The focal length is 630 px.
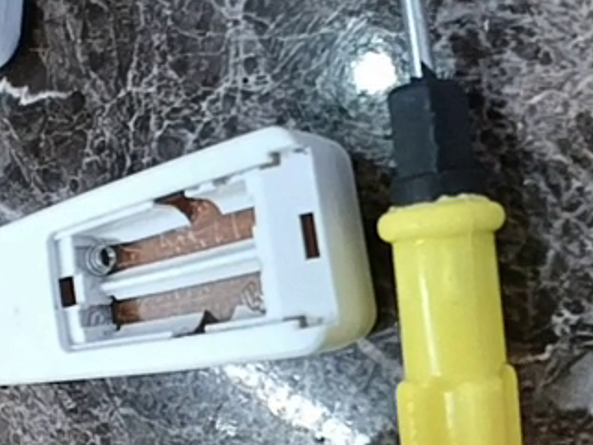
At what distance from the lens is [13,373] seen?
0.129 metres

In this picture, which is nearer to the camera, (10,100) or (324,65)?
(324,65)

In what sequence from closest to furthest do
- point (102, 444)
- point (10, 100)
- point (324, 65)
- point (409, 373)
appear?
point (409, 373) < point (324, 65) < point (102, 444) < point (10, 100)

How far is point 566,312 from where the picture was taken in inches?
3.59

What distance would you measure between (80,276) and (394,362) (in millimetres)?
63

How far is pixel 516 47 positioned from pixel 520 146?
1.7 centimetres

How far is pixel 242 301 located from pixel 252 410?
2.7cm

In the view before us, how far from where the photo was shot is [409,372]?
0.293 ft

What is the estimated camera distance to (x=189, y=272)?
0.113m

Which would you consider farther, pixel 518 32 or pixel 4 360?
pixel 4 360

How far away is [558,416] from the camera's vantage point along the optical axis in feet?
0.298

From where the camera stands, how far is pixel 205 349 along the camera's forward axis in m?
0.100

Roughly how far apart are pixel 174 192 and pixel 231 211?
10 millimetres

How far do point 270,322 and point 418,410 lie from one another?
0.084ft

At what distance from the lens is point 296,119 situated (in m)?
0.118

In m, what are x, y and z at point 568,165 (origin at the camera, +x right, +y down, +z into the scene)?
(0.042, -0.009, 0.092)

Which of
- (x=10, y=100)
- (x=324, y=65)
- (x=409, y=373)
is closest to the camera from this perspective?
(x=409, y=373)

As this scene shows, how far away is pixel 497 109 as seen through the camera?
0.098 metres

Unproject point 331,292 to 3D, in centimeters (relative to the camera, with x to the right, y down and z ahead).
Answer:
(0.5, 1.0, 9.2)

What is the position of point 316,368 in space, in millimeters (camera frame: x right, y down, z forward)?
(3, 27, 114)

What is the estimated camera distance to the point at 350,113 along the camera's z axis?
0.112 m

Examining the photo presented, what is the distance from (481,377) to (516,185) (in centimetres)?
3.2

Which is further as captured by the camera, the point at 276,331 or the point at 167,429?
the point at 167,429
